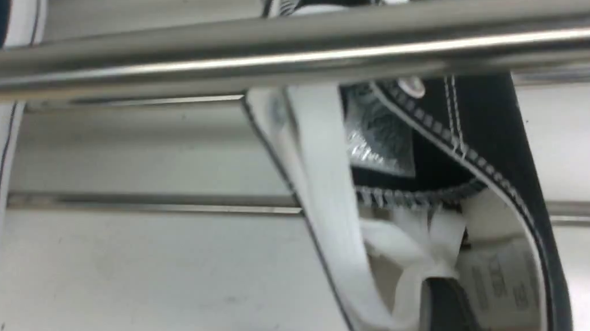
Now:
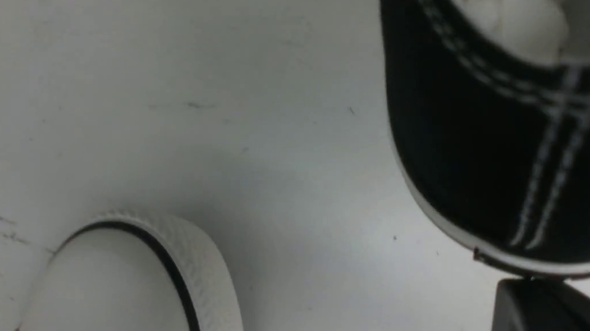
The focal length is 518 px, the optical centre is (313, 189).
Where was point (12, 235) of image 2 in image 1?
out of view
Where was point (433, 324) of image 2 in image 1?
out of view
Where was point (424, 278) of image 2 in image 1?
out of view
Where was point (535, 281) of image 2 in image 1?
on the gripper
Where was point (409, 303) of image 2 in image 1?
out of view
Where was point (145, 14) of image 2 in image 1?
[194, 220]
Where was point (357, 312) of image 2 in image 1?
out of view
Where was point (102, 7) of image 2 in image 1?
[161, 219]
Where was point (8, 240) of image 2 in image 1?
out of view
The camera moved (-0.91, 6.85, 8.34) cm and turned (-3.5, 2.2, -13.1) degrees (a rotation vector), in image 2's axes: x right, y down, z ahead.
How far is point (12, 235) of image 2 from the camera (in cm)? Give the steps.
In image 1: out of view, so can't triangulate
Depth: about 25.3 cm
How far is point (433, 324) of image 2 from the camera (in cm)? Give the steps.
In image 1: out of view, so can't triangulate
Depth: about 19.7 cm
